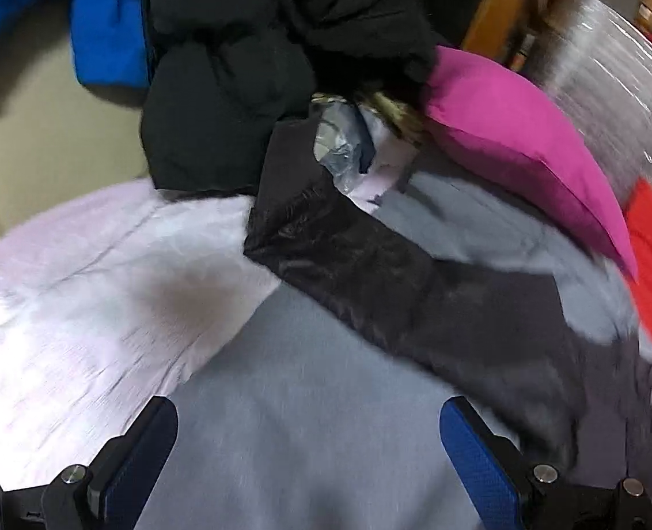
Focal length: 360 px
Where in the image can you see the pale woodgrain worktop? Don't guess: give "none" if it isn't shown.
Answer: none
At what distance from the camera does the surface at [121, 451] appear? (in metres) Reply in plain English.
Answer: The depth of the surface at [121, 451] is 0.068 m.
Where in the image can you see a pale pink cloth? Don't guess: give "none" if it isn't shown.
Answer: [20, 323]
